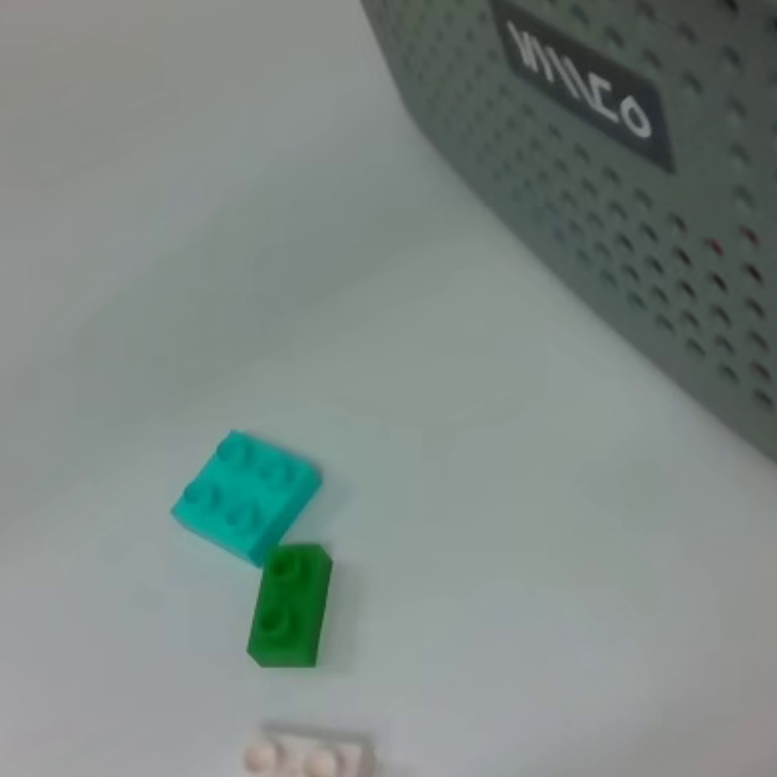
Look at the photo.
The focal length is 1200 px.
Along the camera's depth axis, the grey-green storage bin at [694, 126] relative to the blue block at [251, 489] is closer.
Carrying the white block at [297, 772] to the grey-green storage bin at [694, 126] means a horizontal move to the right in the frame.
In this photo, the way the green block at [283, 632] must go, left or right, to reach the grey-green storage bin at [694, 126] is right.
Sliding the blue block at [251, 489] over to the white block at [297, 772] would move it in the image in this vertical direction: down.
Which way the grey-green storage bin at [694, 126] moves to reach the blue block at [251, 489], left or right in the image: left.
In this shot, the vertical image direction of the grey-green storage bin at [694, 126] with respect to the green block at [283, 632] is up.
